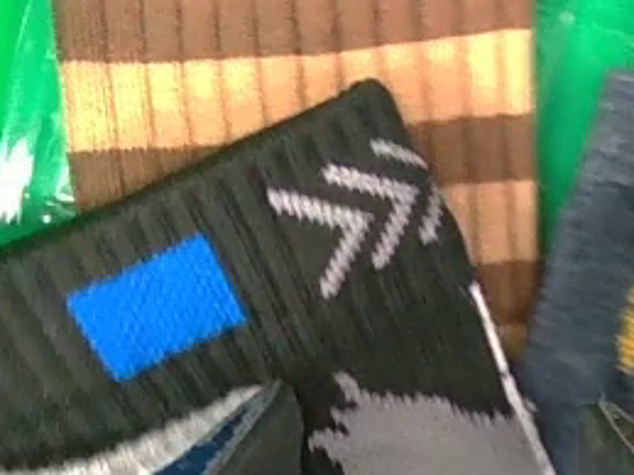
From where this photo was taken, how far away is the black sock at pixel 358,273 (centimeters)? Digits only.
14.0
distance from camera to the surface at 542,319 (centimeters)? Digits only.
15.1
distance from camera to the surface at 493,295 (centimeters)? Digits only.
15.3
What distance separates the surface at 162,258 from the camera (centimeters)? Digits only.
13.8
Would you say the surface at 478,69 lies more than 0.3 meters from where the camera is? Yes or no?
No.
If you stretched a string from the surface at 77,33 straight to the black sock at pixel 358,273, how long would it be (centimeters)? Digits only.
5.4
